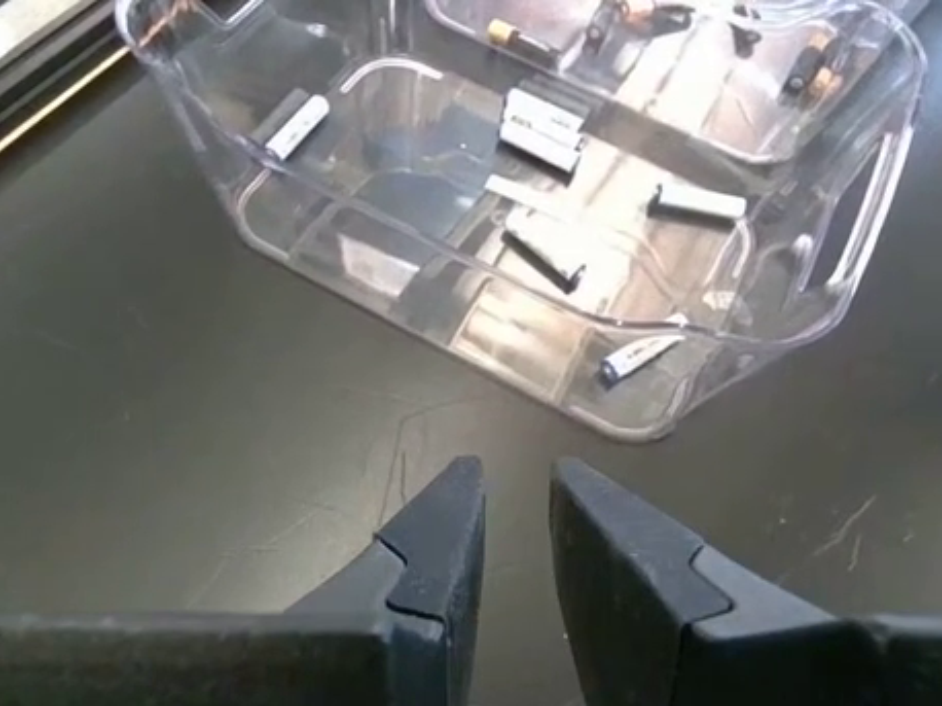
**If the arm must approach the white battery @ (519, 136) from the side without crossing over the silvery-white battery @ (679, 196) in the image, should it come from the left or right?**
left

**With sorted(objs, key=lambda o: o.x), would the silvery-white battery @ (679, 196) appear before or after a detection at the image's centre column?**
after

